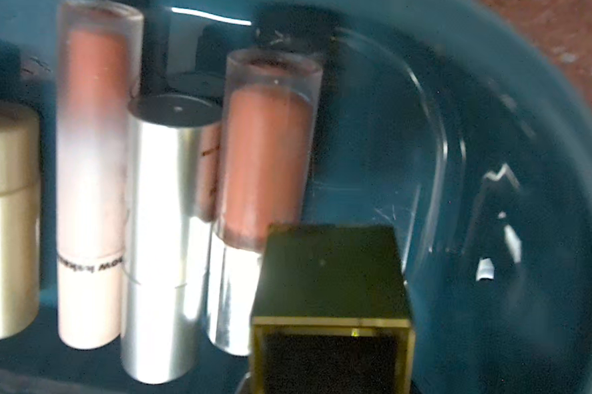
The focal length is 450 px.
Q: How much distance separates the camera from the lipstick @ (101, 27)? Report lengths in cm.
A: 10.4 centimeters.
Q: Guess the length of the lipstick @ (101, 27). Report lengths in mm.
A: 93 millimeters.
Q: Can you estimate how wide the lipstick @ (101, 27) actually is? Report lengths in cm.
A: 1.8 centimeters.
